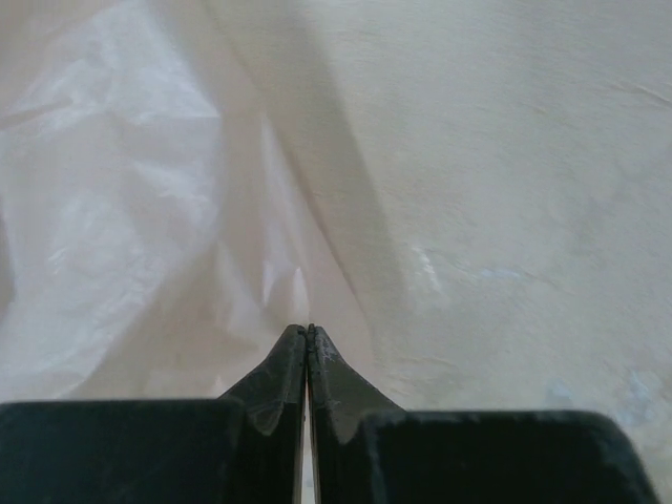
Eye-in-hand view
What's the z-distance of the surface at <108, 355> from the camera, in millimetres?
232 mm
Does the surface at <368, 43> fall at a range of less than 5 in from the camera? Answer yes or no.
no
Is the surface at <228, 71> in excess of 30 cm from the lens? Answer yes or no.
no
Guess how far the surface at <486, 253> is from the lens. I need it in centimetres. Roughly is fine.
22 cm
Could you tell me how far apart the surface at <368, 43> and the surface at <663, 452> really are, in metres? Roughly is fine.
0.25 m
